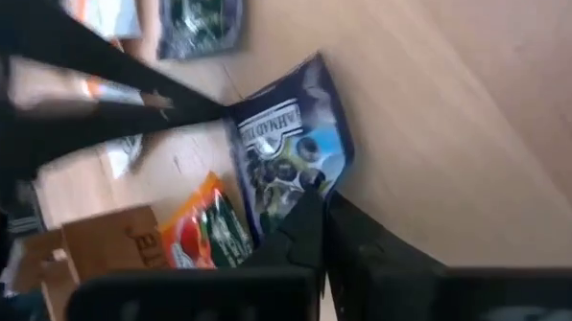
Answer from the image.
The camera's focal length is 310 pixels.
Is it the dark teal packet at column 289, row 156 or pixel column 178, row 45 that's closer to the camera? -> the dark teal packet at column 289, row 156
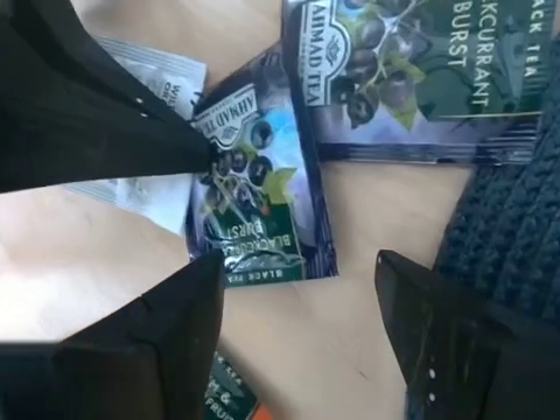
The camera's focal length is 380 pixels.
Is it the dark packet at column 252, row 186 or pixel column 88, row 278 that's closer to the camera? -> the dark packet at column 252, row 186
